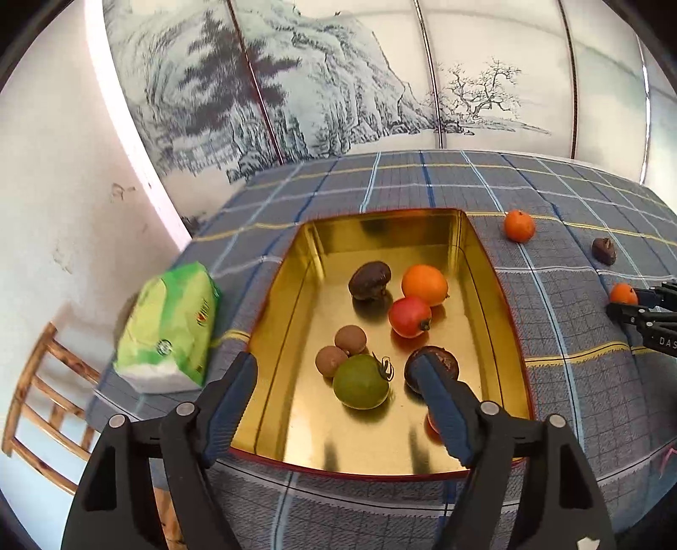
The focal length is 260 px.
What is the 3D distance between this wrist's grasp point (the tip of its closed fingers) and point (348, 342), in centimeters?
6.3

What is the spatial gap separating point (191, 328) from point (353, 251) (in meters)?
0.19

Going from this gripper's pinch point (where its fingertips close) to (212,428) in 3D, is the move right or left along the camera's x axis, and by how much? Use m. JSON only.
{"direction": "left", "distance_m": 0.038}

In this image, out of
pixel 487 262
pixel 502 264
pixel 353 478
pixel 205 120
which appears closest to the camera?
pixel 353 478

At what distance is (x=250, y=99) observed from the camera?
0.59 m

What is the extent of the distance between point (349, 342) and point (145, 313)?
0.20m

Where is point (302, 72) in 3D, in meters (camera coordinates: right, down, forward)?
(-0.096, -0.593, 0.534)

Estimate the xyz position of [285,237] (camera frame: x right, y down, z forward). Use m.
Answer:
(-0.070, -0.068, 0.343)

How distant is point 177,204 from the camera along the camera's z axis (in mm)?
850

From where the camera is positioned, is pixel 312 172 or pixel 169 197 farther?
pixel 169 197

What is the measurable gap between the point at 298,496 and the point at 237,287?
0.24 m

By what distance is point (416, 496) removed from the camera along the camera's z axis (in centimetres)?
11.7

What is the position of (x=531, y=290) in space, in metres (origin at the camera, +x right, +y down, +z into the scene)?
(0.192, 0.002, 0.206)

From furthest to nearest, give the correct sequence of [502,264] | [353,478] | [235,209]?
[235,209], [502,264], [353,478]

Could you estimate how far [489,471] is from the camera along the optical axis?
0.05 meters

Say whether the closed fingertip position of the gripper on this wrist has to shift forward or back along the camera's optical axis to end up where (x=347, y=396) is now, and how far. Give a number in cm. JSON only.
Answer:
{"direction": "forward", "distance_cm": 2.5}

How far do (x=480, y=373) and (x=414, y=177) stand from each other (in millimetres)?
382

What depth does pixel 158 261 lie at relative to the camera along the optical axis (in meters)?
0.88

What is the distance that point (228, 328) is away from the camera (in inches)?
9.16

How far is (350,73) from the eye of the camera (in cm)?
53.3

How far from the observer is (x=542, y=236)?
10.04 inches

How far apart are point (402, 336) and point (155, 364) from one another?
21.4 cm

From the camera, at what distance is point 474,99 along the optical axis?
1.722 ft

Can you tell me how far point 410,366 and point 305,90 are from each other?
2.435 feet

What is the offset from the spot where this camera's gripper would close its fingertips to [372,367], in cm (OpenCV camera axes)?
(2.3, 1.6, 3.1)

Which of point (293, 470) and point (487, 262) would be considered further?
point (487, 262)

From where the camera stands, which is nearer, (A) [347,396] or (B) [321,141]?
(A) [347,396]
